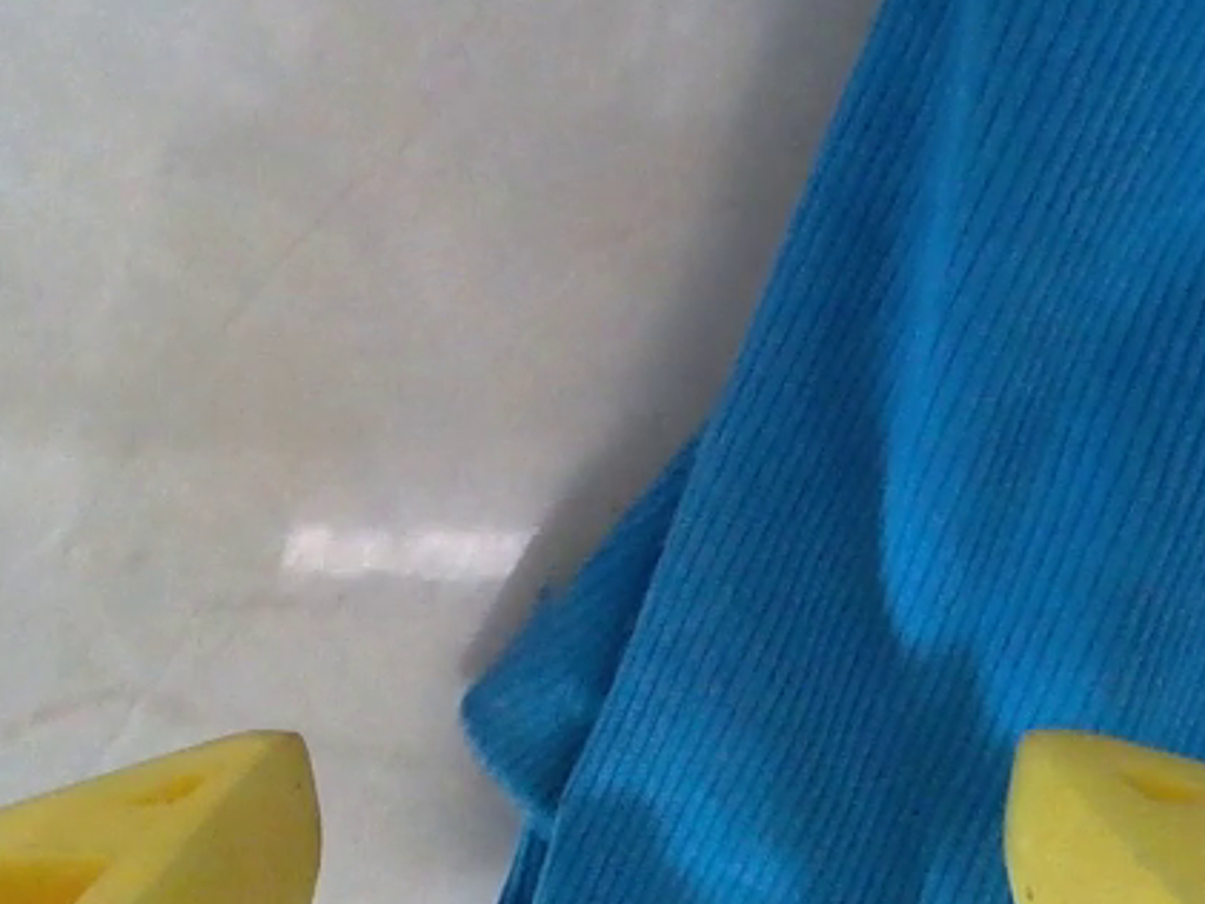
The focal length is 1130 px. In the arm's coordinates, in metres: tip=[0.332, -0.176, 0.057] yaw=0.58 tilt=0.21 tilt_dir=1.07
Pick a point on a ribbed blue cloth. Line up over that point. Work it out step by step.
Ribbed blue cloth: at (1149, 413)
Going straight down, the gripper lands at: (609, 607)
Offset right in the picture ≈ 0.050 m
Offset up in the picture ≈ 0.023 m
Picture right, in the arm's axes = (cos(yaw), sin(yaw)) = (cos(0.58), sin(0.58)) = (0.836, 0.548)
Picture up, in the arm's axes = (-sin(yaw), cos(yaw)) = (-0.548, 0.836)
Move = offset right × picture right + offset up × picture up = 0.050 × (0.836, 0.548) + 0.023 × (-0.548, 0.836) = (0.029, 0.047) m
New position = tip + move = (0.332, -0.176) + (0.029, 0.047) = (0.361, -0.129) m
Length of the move = √(0.029² + 0.047²) = 0.055 m
Lined up to begin with (within 0.02 m)? 0.055 ≥ 0.02, so no
